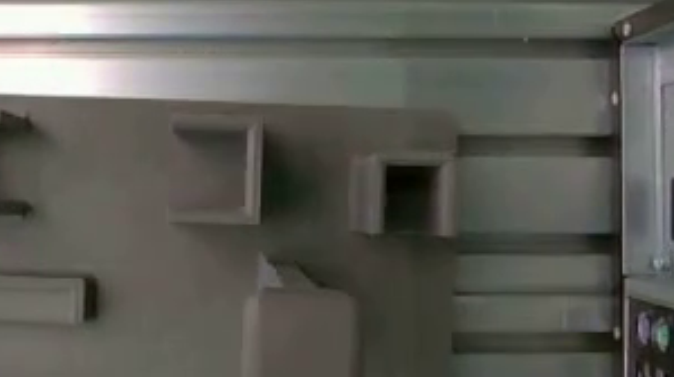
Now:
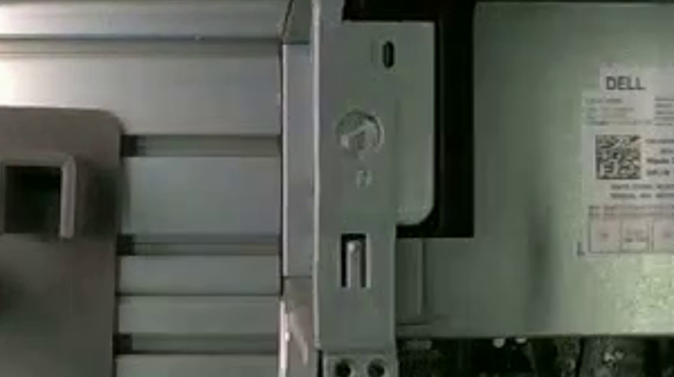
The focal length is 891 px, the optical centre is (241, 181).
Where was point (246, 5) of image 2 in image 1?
[572, 6]
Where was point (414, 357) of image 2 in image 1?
out of view
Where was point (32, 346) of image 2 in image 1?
[371, 345]
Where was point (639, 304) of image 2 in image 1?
out of view
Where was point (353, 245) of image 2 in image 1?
out of view
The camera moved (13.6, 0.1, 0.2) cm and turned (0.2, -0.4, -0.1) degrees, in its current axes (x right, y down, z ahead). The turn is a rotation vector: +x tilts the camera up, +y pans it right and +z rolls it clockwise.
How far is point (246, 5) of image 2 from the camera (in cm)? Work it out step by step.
In image 1: (572, 6)
Lens distortion: small
With the camera's turn undone = (572, 6) rotated by (-0.2, 0.4, 0.1) degrees = (579, 9)
Parallax in x = 579 − 246 = 333 px
Pixels from centre = 579 − 241 = 338 px
Depth = (focal length × move right − pixels from centre × move ahead) / parallax = (891 × 13.6 − 338 × 0.2) / 333 = (12117.6 − 67.6) / 333 = 12050 / 333 = 36.2 cm
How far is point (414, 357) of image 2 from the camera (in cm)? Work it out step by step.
In image 1: out of view, so can't triangulate
Estimated depth ≈ 34.0 cm
